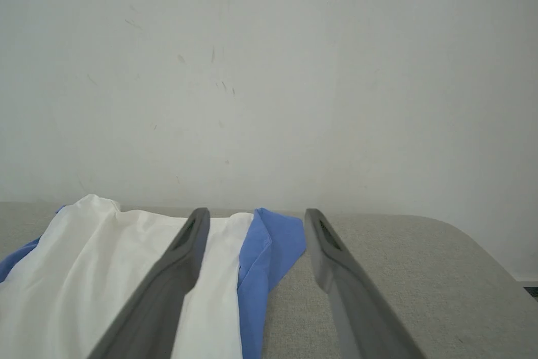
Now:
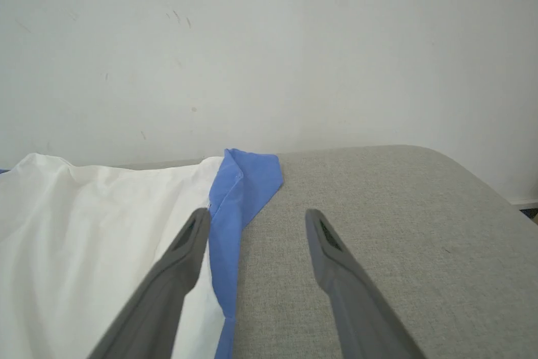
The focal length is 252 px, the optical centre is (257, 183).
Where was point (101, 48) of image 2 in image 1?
[155, 104]
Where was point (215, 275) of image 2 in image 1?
[243, 340]
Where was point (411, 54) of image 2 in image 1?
[432, 132]
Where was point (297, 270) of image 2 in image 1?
[316, 344]
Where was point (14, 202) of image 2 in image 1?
[62, 238]
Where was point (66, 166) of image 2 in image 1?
[113, 209]
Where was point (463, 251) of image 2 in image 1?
[476, 342]
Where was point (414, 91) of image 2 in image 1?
[435, 164]
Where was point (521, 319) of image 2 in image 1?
out of view
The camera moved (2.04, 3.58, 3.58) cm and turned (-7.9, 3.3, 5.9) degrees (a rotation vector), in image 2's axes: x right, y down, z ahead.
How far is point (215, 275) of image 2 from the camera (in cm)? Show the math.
In image 1: (243, 340)
Lens distortion: small
Corrected for the turn = (243, 340) rotated by (7.9, -3.3, -5.9) degrees = (243, 297)
Disparity in x = 243 - 215 = 28 px
Pixels from centre = 243 - 257 = -14 px
Depth = (focal length · move right - pixels from centre · move ahead) / disparity = (252 · 2.04 - (-14) · 3.58) / 28 = (514.08 - (-50.12)) / 28 = 564.2 / 28 = 20.2 cm
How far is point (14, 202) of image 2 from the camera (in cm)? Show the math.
In image 1: (62, 238)
Lens distortion: too large to triangulate
Depth by eye ≈ 31.6 cm
